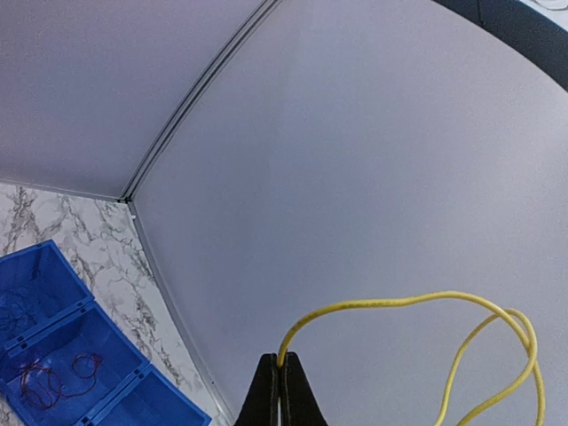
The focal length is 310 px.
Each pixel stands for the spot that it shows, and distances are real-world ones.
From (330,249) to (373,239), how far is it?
3.23 inches

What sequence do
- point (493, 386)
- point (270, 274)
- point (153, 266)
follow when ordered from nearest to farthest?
point (493, 386)
point (270, 274)
point (153, 266)

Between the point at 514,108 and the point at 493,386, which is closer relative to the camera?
the point at 493,386

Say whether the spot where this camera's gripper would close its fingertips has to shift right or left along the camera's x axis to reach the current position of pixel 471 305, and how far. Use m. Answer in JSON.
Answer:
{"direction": "right", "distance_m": 0.302}

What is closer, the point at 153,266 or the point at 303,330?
the point at 303,330

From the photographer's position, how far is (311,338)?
1.765 ft

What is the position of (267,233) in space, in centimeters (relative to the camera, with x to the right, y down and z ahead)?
(-1.9, 4.7, 62.5)

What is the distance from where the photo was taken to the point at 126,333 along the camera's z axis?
587 mm

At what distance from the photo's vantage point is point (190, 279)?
738mm

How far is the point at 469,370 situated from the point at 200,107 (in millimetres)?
873

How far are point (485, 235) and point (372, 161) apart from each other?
0.768ft

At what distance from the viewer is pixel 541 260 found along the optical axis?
1.111 feet

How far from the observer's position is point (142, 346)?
1.944 ft

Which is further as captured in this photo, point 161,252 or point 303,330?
point 161,252

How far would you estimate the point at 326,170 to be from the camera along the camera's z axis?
571mm

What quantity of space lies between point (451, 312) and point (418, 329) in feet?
0.199

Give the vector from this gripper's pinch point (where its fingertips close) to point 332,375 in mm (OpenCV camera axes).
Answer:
(101, 252, 409)

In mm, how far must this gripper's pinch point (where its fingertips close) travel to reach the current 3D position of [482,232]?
443

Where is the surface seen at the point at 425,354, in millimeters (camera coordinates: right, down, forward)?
(242, 234, 421)

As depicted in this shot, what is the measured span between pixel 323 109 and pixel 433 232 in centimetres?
32.1

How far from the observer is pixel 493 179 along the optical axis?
15.65 inches

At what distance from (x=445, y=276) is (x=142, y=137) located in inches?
33.50

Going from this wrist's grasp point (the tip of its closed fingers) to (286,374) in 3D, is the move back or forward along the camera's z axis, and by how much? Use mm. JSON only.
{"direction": "back", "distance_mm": 17}

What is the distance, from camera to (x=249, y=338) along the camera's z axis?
61.3 centimetres

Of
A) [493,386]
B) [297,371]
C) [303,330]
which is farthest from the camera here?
[303,330]

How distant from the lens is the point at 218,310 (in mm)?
672

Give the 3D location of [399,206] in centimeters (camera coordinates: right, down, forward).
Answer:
(20.6, -0.7, 48.5)
